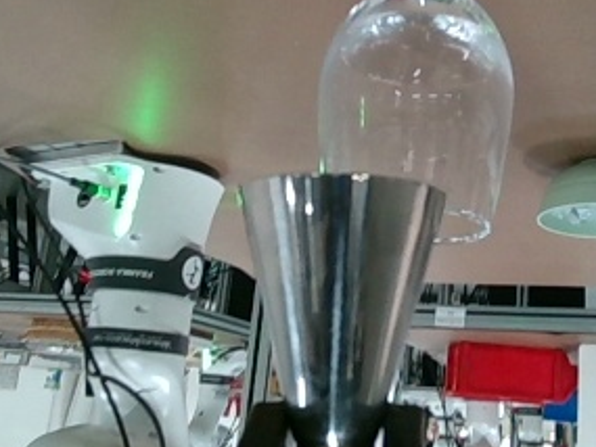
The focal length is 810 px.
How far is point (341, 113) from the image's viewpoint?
0.309 m

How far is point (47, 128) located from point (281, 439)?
0.769 meters

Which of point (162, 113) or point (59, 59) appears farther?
point (162, 113)

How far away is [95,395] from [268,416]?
75.9 centimetres

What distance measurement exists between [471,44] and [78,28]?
1.316 feet

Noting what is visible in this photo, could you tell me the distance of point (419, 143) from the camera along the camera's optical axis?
0.982 ft

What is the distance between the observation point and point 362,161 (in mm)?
307

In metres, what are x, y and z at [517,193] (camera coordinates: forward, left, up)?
(0.911, -0.253, 0.035)

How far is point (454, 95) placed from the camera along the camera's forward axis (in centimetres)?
29.8

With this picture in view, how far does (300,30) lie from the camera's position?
1.909 ft

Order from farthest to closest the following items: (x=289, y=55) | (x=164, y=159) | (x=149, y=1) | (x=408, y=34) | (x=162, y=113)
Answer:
(x=164, y=159) > (x=162, y=113) > (x=289, y=55) > (x=149, y=1) > (x=408, y=34)

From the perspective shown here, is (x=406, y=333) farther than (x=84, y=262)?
No

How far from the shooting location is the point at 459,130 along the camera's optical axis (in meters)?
0.299

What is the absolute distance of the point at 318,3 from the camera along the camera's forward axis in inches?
21.16

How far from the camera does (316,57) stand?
62.3cm

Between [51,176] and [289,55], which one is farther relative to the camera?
[51,176]

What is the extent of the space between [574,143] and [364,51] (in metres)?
0.494

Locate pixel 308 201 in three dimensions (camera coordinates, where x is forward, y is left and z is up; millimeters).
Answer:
(140, -2, 4)

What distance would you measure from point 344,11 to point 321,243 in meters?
0.433

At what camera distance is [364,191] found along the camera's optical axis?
13.8 cm

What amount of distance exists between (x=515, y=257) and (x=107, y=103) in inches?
27.72

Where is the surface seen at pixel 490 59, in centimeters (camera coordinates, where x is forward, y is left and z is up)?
(30.2, -7.4, 6.3)

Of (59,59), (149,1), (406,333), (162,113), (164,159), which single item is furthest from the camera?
(164,159)
